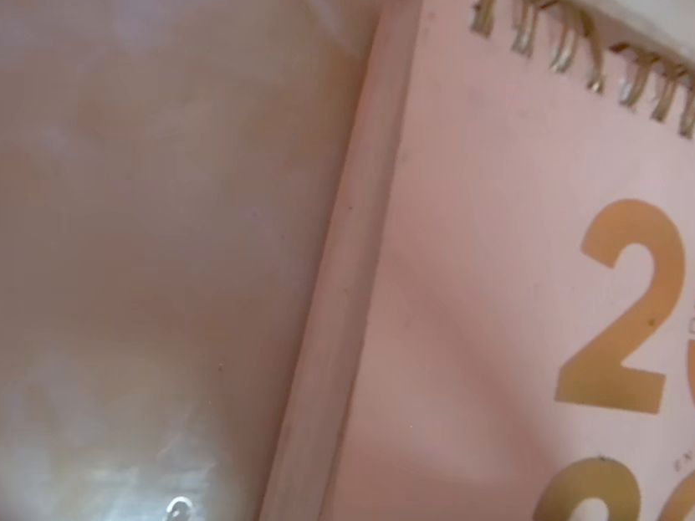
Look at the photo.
[request] Check whether the spot at x=266, y=171 lies at a greater depth than the spot at x=595, y=475.
[reply] No
[request] Check whether the spot at x=393, y=418 lies at a greater depth than the spot at x=690, y=388.
[reply] No
[request] Compute the norm of the vector from the spot at x=447, y=291 to the spot at x=595, y=475. In meters, please.
[reply] 0.053 meters
[request] How far is the spot at x=61, y=130 from me, looking through this camera in meters?
[reply] 0.080 meters
[request] What's the 3D distance the spot at x=266, y=171 to the spot at x=189, y=66 in meters?
[reply] 0.019 meters
[request] Estimate the real-world distance between the spot at x=393, y=418 and the spot at x=61, y=130. In meters, please.
[reply] 0.065 meters
